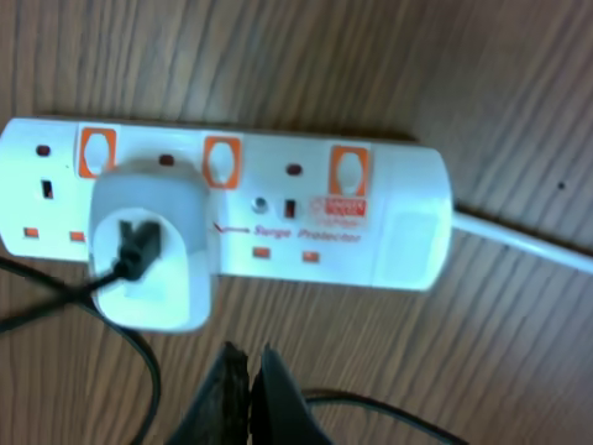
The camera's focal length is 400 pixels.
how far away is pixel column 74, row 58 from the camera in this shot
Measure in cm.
17.4 cm.

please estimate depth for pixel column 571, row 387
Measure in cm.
Approximately 24.6 cm.

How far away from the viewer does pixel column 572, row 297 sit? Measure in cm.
Pixel column 572, row 297 sits about 22.4 cm away.

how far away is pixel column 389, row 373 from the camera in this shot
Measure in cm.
24.1 cm or so.

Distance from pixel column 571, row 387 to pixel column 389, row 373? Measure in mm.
About 104 mm, straight-line.

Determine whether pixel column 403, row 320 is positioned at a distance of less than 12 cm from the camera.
no

